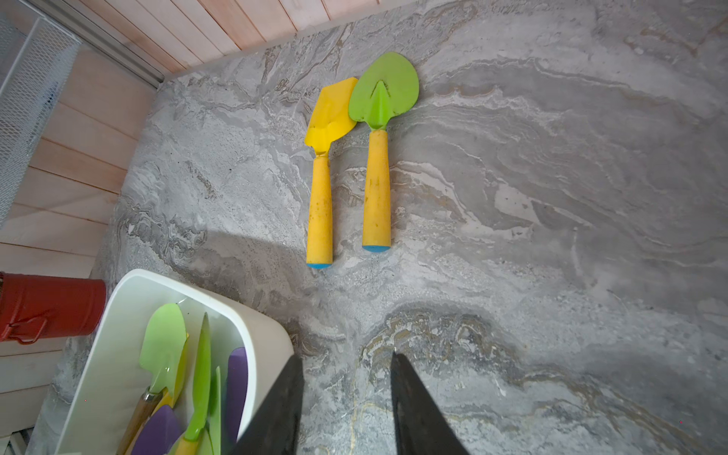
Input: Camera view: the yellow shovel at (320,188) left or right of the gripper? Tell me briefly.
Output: From what I can see, left.
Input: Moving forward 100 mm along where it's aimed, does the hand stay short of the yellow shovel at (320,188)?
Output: Yes.
